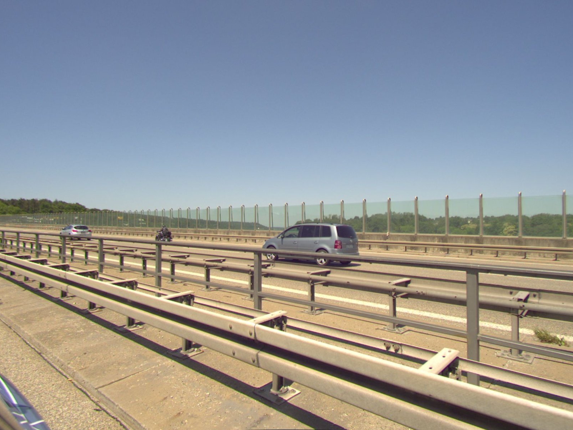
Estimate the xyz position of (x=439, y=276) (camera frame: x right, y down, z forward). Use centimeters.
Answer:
(487, 190, 1134)

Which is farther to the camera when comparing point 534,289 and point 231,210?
point 231,210

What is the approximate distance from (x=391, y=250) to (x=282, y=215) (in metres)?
21.0

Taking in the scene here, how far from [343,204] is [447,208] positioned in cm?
806

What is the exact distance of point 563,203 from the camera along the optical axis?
18.6 metres

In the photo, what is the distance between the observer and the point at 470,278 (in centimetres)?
1074

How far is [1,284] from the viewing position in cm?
808

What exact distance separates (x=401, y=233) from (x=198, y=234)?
1277 inches

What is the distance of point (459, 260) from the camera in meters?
18.9

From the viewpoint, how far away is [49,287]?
750 centimetres

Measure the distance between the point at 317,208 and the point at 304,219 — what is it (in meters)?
1.84

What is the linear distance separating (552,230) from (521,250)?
6.84ft

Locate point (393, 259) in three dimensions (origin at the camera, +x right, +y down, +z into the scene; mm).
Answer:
(3444, 1381, 11439)

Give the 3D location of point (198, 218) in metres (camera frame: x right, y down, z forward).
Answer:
(-10.13, 0.44, 41.48)

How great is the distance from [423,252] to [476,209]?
11795 millimetres

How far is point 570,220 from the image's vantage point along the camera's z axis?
18442 mm

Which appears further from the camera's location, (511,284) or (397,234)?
(397,234)

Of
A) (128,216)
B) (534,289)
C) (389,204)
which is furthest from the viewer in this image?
(128,216)

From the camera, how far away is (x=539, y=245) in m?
19.2

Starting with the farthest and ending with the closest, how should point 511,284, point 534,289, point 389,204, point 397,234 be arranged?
1. point 389,204
2. point 397,234
3. point 511,284
4. point 534,289

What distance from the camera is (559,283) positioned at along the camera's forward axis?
10022 millimetres

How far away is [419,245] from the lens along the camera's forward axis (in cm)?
1163

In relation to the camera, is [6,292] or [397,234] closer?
[6,292]
